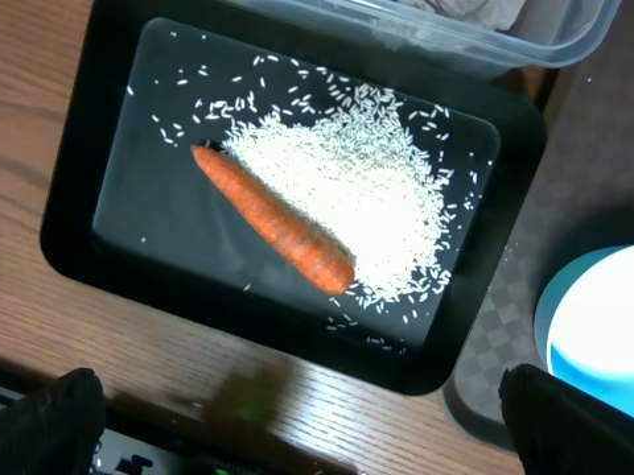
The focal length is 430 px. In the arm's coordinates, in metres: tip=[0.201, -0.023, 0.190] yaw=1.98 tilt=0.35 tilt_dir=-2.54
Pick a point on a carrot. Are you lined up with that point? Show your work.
Carrot: pixel (303, 244)
Spot straight below the gripper: (316, 260)
Offset right in the picture ≈ -0.009 m
Offset up in the picture ≈ 0.009 m
Picture right, in the arm's axes = (cos(yaw), sin(yaw)) = (cos(1.98), sin(1.98)) = (-0.398, 0.917)
Picture up, in the arm's axes = (-sin(yaw), cos(yaw)) = (-0.917, -0.398)
Move = offset right × picture right + offset up × picture up = -0.009 × (-0.398, 0.917) + 0.009 × (-0.917, -0.398) = (-0.005, -0.012) m
Goal = tip + move = (0.201, -0.023) + (-0.005, -0.012) = (0.196, -0.035) m
Distance to move = √((-0.005)² + (-0.012)²) = 0.013 m
Lined up (within 0.02 m)? 0.013 < 0.02, so yes
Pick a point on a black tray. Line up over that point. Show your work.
Black tray: pixel (161, 271)
Spot straight below the gripper: (316, 260)
Offset right in the picture ≈ -0.110 m
Offset up in the picture ≈ -0.015 m
Picture right, in the arm's axes = (cos(yaw), sin(yaw)) = (cos(1.98), sin(1.98)) = (-0.398, 0.917)
Picture up, in the arm's axes = (-sin(yaw), cos(yaw)) = (-0.917, -0.398)
Move = offset right × picture right + offset up × picture up = -0.110 × (-0.398, 0.917) + (-0.015) × (-0.917, -0.398) = (0.058, -0.095) m
Goal = tip + move = (0.201, -0.023) + (0.058, -0.095) = (0.259, -0.118) m
Distance to move = √(0.058² + (-0.095)²) = 0.111 m
Lined up before the move (within 0.02 m)? 0.111 ≥ 0.02, so no
